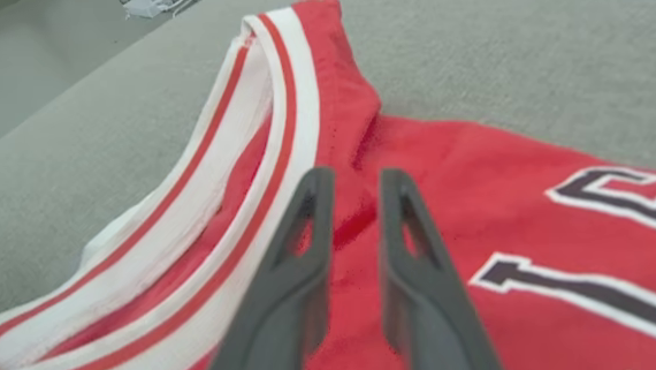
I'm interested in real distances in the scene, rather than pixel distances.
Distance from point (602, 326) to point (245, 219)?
3.8 inches

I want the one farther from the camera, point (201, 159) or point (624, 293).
Point (201, 159)

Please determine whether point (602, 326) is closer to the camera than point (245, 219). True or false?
True

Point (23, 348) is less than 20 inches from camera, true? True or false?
True

